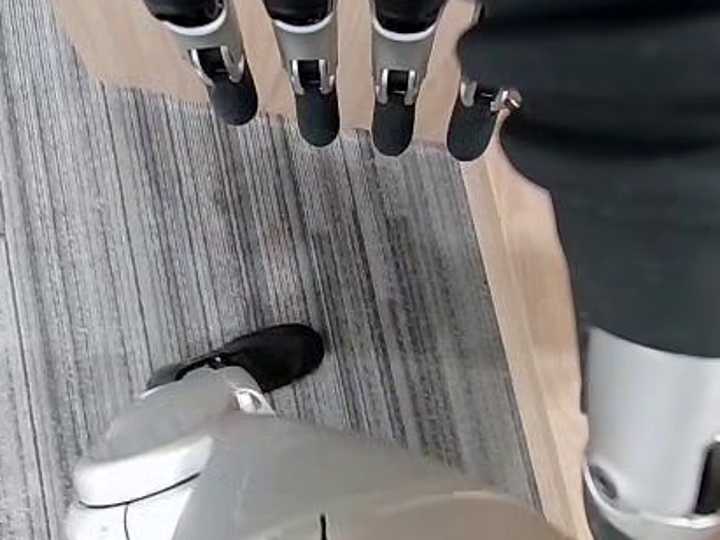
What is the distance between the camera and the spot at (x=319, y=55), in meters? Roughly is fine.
The camera is 0.16 m from the spot at (x=319, y=55).
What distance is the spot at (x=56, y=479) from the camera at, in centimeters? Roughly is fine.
Somewhere near 54 cm.
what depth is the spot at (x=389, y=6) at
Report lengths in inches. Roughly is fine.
Around 5 in.
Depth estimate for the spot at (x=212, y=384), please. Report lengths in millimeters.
I'd say 333 mm.
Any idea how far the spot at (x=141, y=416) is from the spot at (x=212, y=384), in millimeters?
It's about 50 mm.
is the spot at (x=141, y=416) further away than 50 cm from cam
no
